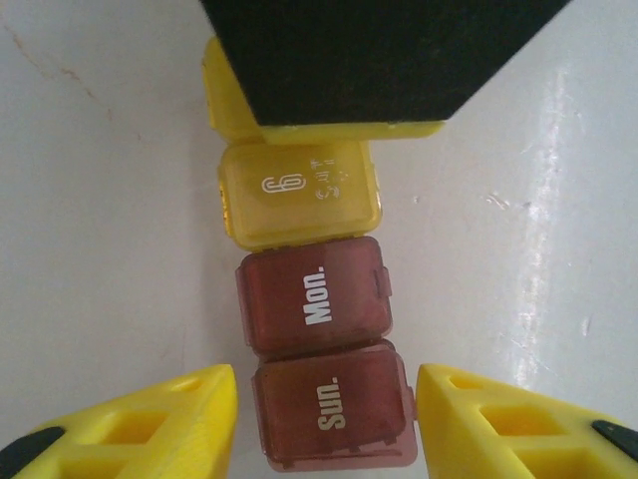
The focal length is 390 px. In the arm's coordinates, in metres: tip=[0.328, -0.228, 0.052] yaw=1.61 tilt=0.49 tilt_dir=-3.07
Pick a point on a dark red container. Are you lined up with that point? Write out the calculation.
Dark red container: pixel (311, 298)
Going straight down, the gripper lands at: (326, 375)
Error right in the picture ≈ -0.003 m
Error up in the picture ≈ 0.020 m
Picture right, in the arm's axes = (cos(yaw), sin(yaw)) = (cos(1.61), sin(1.61)) = (-0.039, 0.999)
Picture up, in the arm's axes = (-sin(yaw), cos(yaw)) = (-0.999, -0.039)
Move = error right × picture right + error up × picture up = -0.003 × (-0.039, 0.999) + 0.020 × (-0.999, -0.039) = (-0.020, -0.004) m
New position = tip + move = (0.328, -0.228) + (-0.020, -0.004) = (0.308, -0.232) m
Distance to move = √((-0.020)² + (-0.004)²) = 0.02040 m
Lined up (within 0.02 m)? 0.02040 ≥ 0.02, so no
